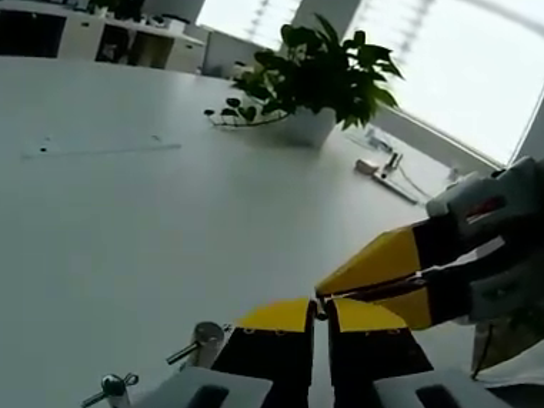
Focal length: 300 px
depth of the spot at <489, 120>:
1.78 m
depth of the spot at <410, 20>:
1.98 m
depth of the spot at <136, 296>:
0.24 m
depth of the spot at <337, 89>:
0.72 m
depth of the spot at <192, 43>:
2.81 m
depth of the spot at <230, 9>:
3.22 m
